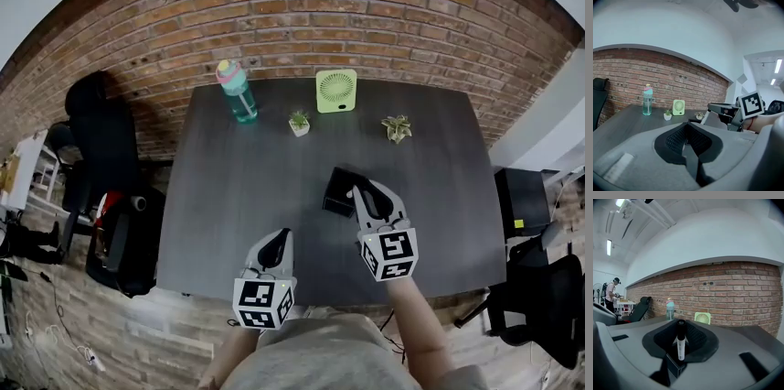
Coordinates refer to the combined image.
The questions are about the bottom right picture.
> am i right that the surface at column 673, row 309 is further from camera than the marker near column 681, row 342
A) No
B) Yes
B
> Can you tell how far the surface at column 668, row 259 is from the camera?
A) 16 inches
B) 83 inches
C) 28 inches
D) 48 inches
C
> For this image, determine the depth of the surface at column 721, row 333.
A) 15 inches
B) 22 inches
A
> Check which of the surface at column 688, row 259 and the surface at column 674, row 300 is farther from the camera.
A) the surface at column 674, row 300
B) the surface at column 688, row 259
A
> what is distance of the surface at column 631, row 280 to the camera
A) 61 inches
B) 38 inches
A
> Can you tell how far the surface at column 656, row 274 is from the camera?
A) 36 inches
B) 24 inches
A
